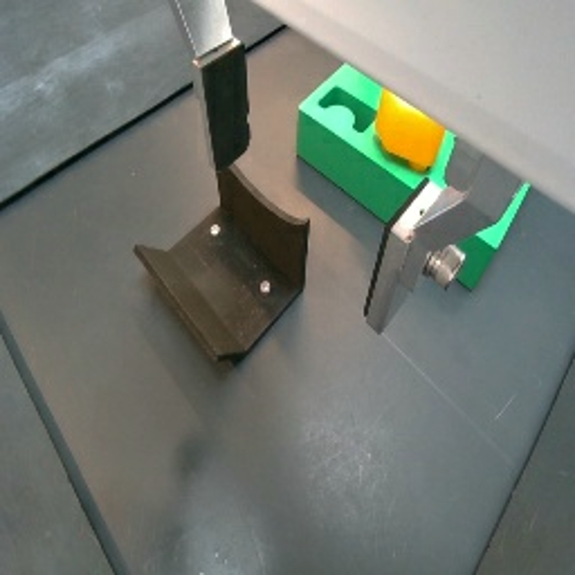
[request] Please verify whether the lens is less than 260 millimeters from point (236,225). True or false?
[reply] false
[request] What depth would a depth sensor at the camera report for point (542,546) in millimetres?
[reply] 226 millimeters
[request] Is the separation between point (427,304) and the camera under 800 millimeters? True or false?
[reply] true
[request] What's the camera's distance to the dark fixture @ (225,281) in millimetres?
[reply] 341 millimeters
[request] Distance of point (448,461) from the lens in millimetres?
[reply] 276 millimeters
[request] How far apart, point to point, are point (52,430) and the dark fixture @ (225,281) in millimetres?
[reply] 172 millimeters
